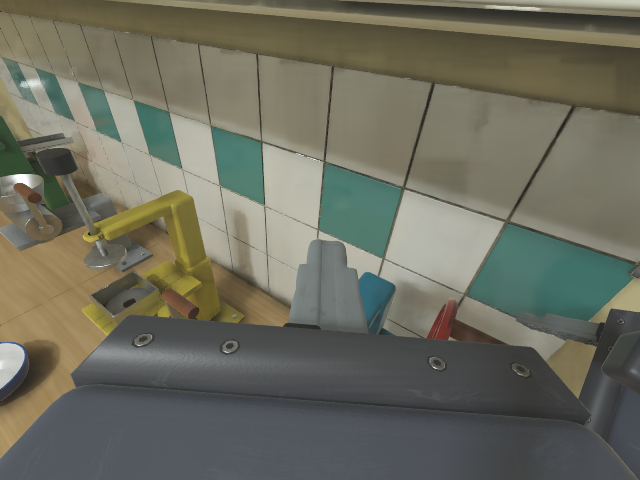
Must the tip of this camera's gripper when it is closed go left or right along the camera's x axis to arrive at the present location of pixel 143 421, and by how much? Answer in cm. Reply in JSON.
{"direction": "left", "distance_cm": 3.5}

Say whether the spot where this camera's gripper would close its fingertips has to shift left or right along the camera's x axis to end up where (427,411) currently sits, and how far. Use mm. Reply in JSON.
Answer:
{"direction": "right", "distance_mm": 19}

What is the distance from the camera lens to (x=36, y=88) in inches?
42.14

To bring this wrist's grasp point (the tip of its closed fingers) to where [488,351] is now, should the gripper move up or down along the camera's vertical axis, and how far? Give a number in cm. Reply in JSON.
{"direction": "down", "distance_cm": 2.0}

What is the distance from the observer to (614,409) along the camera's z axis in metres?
0.180

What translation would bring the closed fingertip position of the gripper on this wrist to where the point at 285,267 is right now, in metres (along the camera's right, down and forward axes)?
(-0.094, 0.063, 0.575)

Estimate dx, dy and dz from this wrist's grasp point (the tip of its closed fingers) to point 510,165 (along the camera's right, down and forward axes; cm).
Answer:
(24.0, -10.4, 19.5)

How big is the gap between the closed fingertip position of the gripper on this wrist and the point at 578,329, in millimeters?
229

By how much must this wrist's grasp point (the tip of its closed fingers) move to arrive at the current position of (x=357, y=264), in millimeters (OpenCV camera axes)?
(75, 42, 427)

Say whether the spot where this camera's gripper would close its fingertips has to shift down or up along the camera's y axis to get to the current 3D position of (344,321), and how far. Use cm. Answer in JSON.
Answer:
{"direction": "down", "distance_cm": 1.9}

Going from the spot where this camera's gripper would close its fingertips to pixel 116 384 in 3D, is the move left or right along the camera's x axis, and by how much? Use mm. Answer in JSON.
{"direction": "left", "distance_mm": 46}

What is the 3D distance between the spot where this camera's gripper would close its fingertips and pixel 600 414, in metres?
0.209

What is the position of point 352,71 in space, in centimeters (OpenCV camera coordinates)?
(4.7, -24.5, 40.9)

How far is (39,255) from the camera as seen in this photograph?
90.0 cm

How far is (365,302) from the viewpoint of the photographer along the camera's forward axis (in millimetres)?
344

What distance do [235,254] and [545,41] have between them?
782 millimetres

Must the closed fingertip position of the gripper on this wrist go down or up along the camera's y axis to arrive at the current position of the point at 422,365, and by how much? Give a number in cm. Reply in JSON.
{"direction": "down", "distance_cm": 2.1}

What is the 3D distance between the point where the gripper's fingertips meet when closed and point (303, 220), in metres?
0.457

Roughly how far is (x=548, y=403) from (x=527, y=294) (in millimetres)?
453

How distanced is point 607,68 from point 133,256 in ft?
3.661
